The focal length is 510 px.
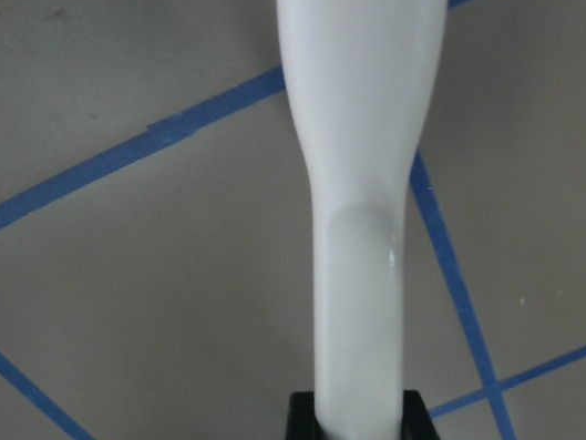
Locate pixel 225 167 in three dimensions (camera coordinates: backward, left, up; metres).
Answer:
(-0.232, 0.030, 0.023)

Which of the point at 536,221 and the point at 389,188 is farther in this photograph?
the point at 536,221

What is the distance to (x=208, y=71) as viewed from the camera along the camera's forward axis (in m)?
0.21

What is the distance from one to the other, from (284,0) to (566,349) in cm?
28.9

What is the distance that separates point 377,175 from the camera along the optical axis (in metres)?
0.12

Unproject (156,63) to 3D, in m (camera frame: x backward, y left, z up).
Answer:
(-0.208, 0.054, 0.062)

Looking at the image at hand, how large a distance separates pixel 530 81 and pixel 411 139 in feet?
0.43

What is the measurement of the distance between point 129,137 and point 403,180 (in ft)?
0.45

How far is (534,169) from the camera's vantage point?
24.5 centimetres

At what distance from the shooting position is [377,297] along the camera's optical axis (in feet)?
0.42

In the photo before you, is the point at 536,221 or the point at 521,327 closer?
the point at 536,221

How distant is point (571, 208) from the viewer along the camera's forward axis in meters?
0.26

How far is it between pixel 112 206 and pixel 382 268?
0.15 m

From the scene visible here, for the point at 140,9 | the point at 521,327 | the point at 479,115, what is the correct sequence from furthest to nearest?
the point at 521,327
the point at 479,115
the point at 140,9

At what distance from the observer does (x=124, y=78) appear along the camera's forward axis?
0.686 ft

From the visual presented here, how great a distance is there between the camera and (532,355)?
30.8cm

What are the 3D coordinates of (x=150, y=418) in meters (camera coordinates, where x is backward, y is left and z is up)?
(-0.302, 0.084, -0.116)

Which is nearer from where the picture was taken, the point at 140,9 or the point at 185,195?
the point at 140,9

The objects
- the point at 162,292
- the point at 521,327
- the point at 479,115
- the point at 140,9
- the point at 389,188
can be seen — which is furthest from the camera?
the point at 521,327

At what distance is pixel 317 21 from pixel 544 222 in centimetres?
19.8

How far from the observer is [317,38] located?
117mm

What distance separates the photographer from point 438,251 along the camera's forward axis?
0.26m

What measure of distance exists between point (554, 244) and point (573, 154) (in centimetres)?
5.2
